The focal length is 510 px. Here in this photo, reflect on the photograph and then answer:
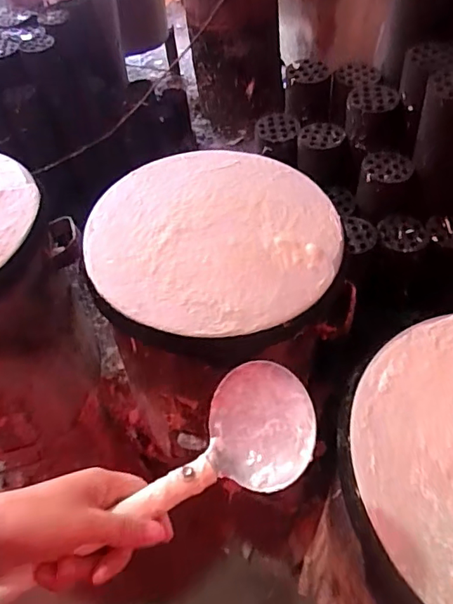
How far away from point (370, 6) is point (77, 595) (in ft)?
6.272

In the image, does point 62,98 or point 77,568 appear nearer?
point 77,568

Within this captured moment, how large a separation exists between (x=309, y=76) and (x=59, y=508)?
979mm

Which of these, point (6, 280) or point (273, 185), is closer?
point (6, 280)

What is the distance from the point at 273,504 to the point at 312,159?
0.708 meters

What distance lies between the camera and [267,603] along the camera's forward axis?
1186 mm

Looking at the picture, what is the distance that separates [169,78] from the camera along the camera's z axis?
2372 mm

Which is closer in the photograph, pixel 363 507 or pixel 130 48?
pixel 363 507

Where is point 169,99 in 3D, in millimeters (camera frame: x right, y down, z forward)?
(-192, -689, 1647)

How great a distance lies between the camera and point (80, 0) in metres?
1.488

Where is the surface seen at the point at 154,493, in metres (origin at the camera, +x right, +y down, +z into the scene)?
(-0.055, 0.143, 0.405)

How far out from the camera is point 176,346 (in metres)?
0.669

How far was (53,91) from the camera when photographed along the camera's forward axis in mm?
1313

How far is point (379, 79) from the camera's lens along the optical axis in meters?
1.031

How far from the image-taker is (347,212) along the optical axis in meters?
1.068

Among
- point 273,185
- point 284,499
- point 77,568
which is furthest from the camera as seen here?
point 284,499

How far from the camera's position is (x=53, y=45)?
1.330m

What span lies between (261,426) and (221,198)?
437 millimetres

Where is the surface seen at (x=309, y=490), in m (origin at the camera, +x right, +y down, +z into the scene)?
(0.163, 0.362, 1.050)

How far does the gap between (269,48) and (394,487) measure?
171.5 centimetres

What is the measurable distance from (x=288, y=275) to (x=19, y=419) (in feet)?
1.942

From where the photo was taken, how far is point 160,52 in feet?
8.082

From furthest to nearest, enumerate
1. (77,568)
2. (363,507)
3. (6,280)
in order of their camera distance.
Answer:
(6,280), (363,507), (77,568)
